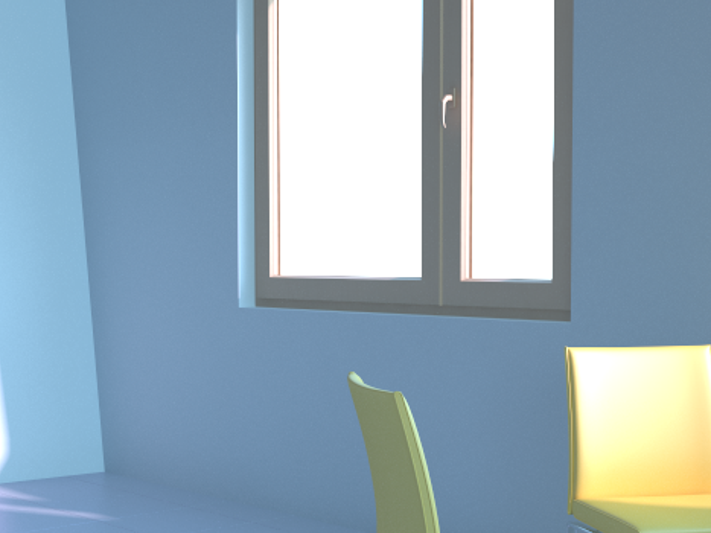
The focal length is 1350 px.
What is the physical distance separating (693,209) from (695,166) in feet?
0.35

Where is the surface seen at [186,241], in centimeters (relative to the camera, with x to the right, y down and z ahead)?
(-64, -10, 509)

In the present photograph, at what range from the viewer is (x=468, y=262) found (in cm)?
417

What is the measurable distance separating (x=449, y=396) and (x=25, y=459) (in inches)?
79.9

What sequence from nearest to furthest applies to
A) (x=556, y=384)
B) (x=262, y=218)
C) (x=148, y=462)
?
(x=556, y=384) < (x=262, y=218) < (x=148, y=462)

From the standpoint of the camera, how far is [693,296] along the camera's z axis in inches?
138

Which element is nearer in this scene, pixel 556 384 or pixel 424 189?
pixel 556 384

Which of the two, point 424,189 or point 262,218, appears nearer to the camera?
point 424,189

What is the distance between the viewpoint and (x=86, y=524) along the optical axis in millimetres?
4452

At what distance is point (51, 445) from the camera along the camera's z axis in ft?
17.6

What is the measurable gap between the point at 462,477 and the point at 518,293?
0.58 meters

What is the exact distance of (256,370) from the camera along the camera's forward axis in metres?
4.79

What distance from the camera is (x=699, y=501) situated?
296 centimetres

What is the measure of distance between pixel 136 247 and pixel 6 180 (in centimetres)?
61

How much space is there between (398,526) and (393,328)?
208cm

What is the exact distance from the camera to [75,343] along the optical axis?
552 cm

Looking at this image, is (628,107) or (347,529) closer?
(628,107)

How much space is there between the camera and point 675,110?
3544 mm

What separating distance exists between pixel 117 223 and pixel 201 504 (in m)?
1.27

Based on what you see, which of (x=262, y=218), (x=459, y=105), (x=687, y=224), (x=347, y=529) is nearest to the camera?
(x=687, y=224)

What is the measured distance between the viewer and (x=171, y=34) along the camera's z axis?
5140 millimetres

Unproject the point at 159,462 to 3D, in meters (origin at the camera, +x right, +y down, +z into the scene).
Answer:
(-0.77, 0.77, 5.24)

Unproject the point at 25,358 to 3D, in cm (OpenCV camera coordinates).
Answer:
(-133, 37, 534)
